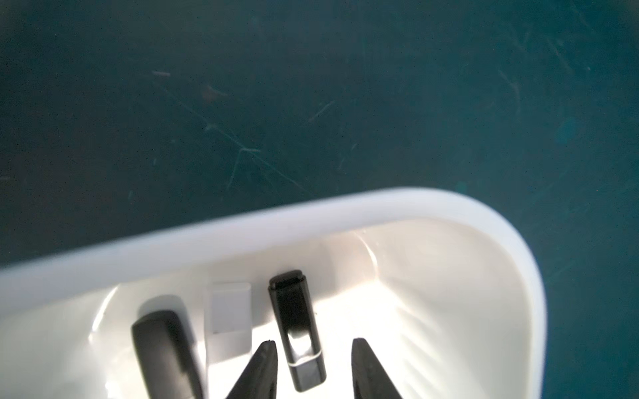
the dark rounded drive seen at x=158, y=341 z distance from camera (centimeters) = 9
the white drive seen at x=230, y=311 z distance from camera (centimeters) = 10
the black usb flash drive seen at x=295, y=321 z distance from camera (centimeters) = 10
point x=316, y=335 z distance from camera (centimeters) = 11
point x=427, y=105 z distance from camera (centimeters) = 11
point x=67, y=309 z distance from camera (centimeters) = 8
